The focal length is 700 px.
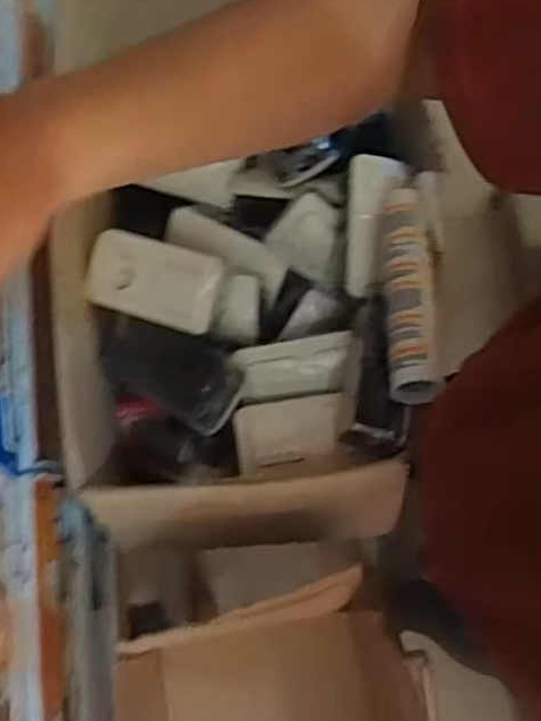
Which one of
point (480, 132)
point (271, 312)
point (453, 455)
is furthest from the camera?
point (271, 312)

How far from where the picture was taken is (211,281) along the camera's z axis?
0.719 m

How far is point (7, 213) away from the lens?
0.233 meters

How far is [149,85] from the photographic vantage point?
28.0 cm

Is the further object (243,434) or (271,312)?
(271,312)

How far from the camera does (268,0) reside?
321 mm

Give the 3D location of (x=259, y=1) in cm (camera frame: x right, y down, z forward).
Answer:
(-0.5, -16.4, 31.9)

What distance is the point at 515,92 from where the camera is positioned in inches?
13.00

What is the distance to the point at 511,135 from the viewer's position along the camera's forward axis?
346 millimetres

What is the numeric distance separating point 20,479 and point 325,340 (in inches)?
13.52

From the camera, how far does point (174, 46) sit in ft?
0.952

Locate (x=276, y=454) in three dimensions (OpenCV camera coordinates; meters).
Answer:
(0.006, 0.095, 0.704)

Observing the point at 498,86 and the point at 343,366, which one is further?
the point at 343,366

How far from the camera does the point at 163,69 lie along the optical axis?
0.284 meters

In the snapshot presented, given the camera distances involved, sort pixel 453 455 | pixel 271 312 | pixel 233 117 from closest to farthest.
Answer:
1. pixel 233 117
2. pixel 453 455
3. pixel 271 312

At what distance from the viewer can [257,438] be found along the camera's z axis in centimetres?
70.8

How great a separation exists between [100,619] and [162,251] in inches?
21.31

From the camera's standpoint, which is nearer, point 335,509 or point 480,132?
point 480,132

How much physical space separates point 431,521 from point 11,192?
486 mm

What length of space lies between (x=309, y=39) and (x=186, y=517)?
0.470 m

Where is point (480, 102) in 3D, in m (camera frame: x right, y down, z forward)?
(0.103, -0.127, 0.344)

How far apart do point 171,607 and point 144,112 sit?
1197 mm

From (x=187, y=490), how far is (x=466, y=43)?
16.75 inches
